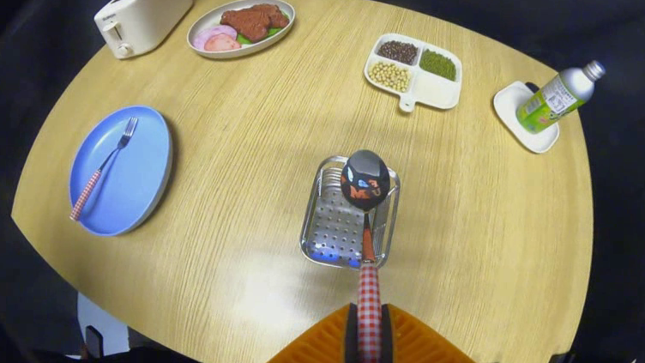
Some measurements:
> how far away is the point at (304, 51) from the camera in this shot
about 42.4 centimeters
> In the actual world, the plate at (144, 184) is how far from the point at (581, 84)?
about 60.0 centimeters
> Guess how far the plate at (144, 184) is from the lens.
about 33.2 centimeters
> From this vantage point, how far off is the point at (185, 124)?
about 37.3 centimeters
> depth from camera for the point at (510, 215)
about 32.2 centimeters
